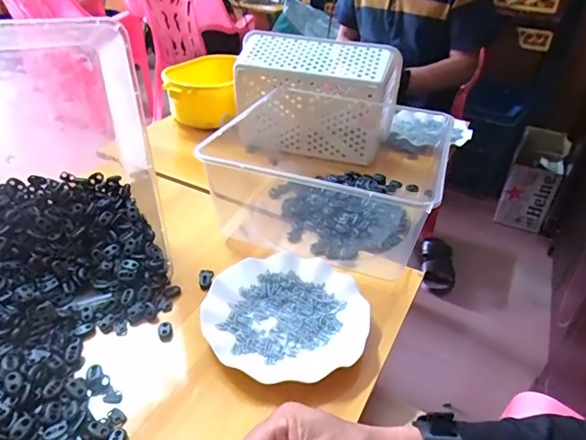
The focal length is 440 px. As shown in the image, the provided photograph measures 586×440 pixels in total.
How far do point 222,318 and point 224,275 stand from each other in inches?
2.44

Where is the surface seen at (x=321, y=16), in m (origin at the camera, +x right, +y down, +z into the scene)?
(0.111, -0.789, 1.694)

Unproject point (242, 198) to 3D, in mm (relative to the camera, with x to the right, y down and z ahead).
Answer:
(-85, -37, 726)

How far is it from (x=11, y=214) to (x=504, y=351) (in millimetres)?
1163

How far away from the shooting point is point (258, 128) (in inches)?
32.98

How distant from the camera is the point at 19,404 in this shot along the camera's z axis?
395 millimetres

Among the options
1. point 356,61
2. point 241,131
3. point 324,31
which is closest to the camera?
point 356,61

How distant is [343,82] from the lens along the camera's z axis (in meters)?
0.739

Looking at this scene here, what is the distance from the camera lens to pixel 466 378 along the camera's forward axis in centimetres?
106.6

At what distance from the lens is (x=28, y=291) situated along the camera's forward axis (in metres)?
0.487

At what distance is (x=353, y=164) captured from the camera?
2.785ft

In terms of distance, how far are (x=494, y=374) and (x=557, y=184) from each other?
75.9 centimetres

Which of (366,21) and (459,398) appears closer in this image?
(459,398)

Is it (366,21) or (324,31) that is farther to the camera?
(324,31)

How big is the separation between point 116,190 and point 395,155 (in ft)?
1.795

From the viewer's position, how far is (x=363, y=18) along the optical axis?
1.394 meters

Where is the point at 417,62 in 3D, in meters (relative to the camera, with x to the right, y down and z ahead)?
(0.442, -0.558, 1.545)

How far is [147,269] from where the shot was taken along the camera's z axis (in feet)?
1.714

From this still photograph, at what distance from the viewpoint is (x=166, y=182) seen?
2.494 feet

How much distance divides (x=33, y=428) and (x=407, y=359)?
87.8 cm

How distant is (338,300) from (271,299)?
3.17 inches

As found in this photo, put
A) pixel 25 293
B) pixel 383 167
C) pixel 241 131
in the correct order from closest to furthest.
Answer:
pixel 25 293
pixel 241 131
pixel 383 167

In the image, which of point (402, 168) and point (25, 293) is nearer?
point (25, 293)
